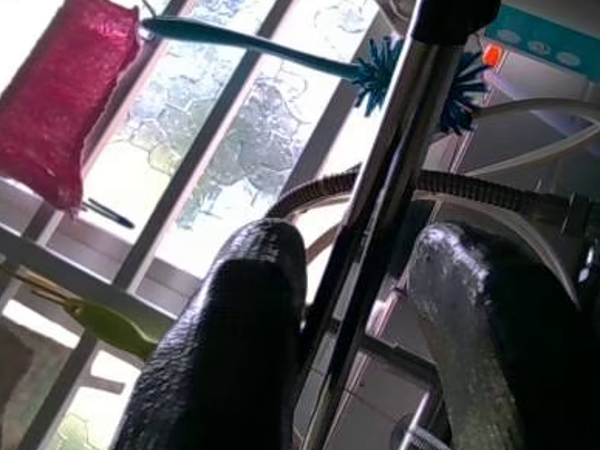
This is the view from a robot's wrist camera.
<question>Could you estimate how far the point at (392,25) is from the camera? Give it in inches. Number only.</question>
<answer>23.3</answer>
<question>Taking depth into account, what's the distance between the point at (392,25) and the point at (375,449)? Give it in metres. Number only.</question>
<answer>0.387</answer>
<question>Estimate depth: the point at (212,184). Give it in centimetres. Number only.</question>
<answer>67.0</answer>
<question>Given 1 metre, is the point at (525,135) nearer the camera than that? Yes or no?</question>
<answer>Yes</answer>
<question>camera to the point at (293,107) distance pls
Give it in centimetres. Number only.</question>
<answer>65.2</answer>
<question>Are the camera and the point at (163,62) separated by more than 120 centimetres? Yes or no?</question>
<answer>No</answer>
